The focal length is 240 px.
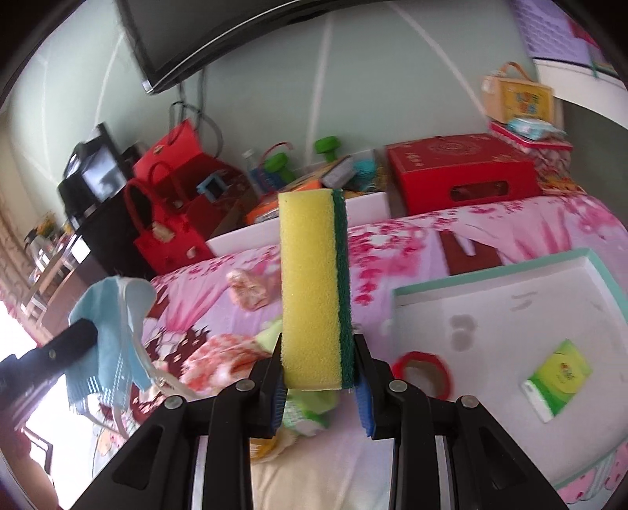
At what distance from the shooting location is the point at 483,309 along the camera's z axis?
214 millimetres

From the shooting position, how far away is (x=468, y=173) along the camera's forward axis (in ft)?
1.245

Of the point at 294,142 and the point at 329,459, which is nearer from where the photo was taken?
the point at 329,459

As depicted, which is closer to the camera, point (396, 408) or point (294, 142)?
point (396, 408)

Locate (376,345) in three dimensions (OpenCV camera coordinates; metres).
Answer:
(0.062, 0.072, 0.242)

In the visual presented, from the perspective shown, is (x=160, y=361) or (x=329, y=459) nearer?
(x=329, y=459)

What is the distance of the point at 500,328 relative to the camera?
19.1 cm

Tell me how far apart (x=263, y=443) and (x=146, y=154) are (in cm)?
81.3

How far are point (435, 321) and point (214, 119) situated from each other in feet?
2.577

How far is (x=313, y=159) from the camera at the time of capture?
66.6 centimetres

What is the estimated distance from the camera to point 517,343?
0.171 m

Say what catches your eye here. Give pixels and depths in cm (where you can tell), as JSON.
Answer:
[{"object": "green packet", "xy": [557, 375]}, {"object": "red tape roll", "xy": [424, 371], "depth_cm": 19.1}, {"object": "white tray", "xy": [510, 298], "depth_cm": 20.5}, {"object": "yellow sponge", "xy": [308, 290], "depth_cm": 9.7}]

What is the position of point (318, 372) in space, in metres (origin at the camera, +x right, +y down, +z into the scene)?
(0.000, 0.037, 0.090)

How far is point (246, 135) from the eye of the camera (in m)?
0.626

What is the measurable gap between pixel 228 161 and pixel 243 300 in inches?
22.55

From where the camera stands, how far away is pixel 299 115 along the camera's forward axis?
0.575 meters

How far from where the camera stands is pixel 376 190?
0.514m

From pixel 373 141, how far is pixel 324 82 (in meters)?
0.224
